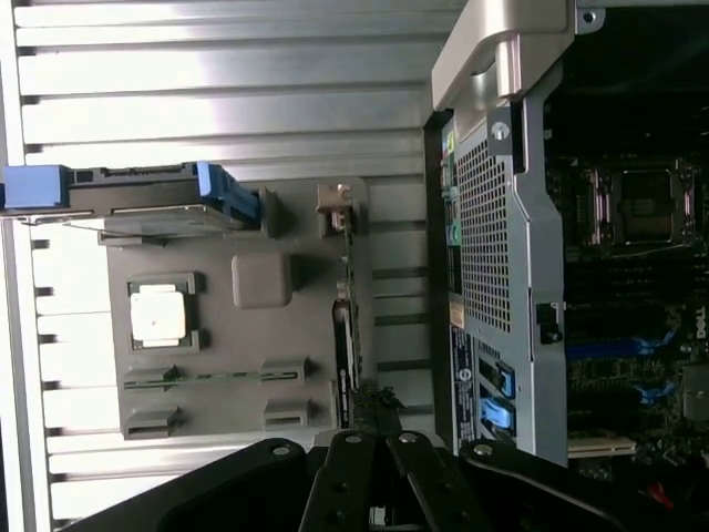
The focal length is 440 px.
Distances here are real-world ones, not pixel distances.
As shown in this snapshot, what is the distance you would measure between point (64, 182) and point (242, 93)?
0.195m

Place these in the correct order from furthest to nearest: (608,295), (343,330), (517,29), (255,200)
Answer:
(608,295) → (255,200) → (343,330) → (517,29)

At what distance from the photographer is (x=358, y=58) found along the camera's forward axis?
1.207 ft

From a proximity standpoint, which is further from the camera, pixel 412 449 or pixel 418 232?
pixel 418 232

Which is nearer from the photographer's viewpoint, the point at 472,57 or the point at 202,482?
the point at 202,482

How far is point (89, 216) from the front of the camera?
0.217 metres

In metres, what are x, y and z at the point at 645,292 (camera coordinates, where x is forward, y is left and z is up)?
(0.359, -0.242, -0.017)

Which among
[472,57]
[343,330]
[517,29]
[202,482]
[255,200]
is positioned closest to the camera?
[202,482]

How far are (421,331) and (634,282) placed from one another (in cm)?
18.0

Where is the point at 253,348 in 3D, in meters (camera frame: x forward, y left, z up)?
(0.365, 0.084, -0.065)

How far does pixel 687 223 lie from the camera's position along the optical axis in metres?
0.356

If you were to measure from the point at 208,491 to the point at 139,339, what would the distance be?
0.980ft

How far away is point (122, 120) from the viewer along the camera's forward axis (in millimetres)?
363

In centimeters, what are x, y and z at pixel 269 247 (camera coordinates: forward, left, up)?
(36.3, 7.0, 1.9)

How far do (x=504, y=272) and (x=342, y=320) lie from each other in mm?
110

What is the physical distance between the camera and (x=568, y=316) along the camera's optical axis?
1.176ft

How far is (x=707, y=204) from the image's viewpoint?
362mm

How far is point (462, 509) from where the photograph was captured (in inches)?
3.02

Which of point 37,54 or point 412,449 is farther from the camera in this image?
point 37,54

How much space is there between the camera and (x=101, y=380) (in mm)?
368

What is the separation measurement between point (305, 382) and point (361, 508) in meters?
0.298

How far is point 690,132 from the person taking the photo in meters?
0.355

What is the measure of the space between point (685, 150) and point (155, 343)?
1.511 ft
